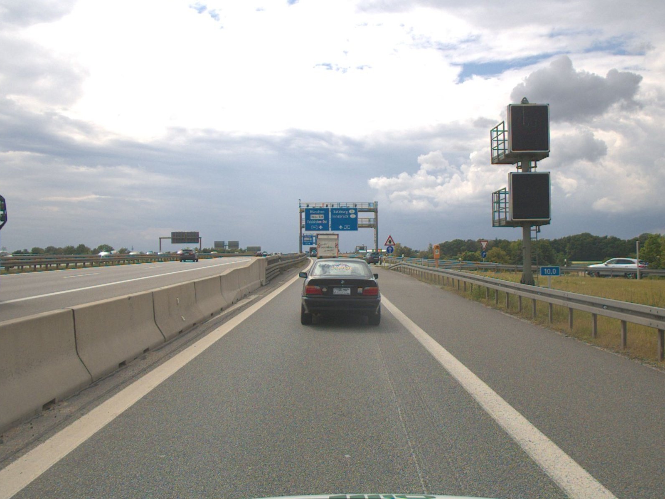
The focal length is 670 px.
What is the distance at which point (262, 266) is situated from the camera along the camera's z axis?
95.9ft

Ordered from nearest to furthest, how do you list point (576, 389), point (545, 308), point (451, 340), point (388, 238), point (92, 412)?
point (92, 412) < point (576, 389) < point (451, 340) < point (545, 308) < point (388, 238)

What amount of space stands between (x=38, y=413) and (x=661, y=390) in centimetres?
656

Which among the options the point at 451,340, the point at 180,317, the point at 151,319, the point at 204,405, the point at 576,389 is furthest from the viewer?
the point at 180,317

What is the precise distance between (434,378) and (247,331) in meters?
5.43

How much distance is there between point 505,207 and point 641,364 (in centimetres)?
1451

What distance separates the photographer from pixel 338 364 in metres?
9.13

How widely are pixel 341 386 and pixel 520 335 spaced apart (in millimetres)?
6135

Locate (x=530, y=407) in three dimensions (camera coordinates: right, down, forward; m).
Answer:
(1.95, 1.49, 6.58)

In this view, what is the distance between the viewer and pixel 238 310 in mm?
17096

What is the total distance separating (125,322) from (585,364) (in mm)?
6500

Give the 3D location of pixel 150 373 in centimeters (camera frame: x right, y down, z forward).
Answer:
(-223, 145, 830)

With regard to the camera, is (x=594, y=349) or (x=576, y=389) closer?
(x=576, y=389)

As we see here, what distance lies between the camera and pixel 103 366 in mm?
8091

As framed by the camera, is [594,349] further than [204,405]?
Yes

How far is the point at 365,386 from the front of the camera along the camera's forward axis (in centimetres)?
764

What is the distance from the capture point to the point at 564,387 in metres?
7.66

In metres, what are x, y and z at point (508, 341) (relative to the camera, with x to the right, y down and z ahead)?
(3.09, 1.54, 11.70)

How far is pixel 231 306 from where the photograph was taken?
60.8ft

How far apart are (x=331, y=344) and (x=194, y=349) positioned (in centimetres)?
222

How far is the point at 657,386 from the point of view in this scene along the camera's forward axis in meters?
7.90

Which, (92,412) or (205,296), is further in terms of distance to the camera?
(205,296)

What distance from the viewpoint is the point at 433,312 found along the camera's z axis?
17161mm
